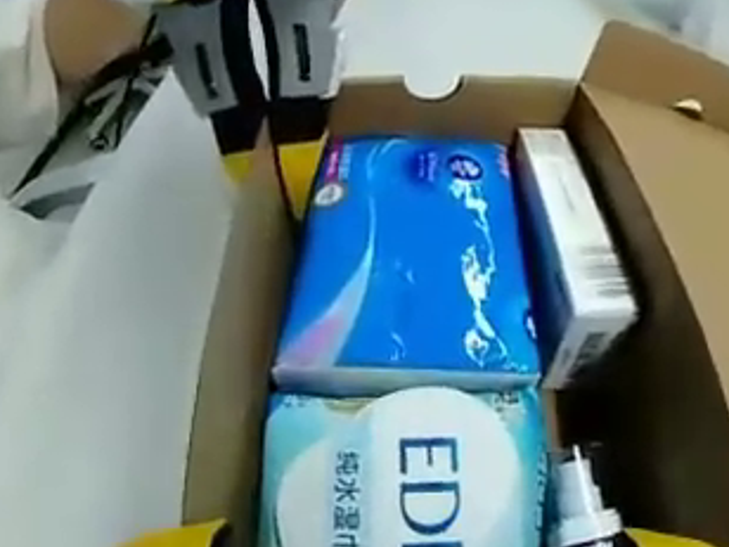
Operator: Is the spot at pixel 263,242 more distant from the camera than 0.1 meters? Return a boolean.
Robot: true
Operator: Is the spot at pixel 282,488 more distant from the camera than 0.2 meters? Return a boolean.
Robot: false
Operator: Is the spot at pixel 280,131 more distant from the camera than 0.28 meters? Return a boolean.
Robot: false
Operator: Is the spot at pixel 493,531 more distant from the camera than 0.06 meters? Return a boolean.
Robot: true
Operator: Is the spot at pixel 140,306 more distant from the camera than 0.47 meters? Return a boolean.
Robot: false
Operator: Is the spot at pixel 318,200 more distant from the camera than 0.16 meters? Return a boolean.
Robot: true
